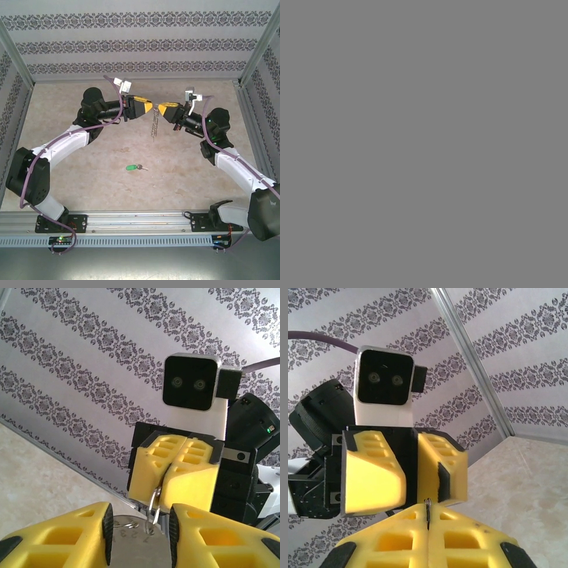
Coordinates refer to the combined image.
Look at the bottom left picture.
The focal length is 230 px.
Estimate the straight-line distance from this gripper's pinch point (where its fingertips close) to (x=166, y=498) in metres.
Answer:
0.02

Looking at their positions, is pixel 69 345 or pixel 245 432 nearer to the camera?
pixel 245 432

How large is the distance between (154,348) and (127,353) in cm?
7.6

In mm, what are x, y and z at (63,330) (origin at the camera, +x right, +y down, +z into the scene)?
(-206, -262, 614)

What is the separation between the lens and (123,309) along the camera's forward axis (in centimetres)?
58.7

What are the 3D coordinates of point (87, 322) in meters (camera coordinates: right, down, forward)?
(-0.137, -0.279, 0.603)

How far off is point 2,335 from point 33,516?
49.6cm

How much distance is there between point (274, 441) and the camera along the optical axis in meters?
0.26

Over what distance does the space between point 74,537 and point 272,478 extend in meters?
0.31

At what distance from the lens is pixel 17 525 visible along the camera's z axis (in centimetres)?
41.5

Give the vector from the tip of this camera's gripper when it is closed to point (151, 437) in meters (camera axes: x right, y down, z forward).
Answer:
(0.008, -0.028, 0.070)

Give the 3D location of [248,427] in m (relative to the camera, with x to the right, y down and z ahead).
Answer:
(0.114, 0.000, 0.242)

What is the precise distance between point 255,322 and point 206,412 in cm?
51.7

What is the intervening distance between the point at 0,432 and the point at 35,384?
17.0 cm

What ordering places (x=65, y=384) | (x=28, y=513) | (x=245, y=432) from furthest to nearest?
(x=65, y=384) → (x=28, y=513) → (x=245, y=432)

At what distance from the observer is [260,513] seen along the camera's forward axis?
0.961 feet

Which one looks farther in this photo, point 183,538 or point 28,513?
point 28,513

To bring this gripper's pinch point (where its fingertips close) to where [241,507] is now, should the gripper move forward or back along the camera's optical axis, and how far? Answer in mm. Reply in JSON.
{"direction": "forward", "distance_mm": 78}

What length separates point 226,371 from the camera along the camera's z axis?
0.17 meters

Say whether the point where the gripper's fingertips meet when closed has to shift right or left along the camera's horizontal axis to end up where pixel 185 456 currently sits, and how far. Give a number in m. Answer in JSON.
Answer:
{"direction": "right", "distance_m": 0.027}

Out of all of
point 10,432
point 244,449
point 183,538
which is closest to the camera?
point 183,538

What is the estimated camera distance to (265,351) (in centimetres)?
59.4

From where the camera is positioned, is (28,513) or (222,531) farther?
(28,513)

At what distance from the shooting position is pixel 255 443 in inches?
9.62

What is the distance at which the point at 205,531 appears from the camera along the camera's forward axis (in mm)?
71

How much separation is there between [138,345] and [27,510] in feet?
1.54

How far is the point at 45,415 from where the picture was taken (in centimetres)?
69.4
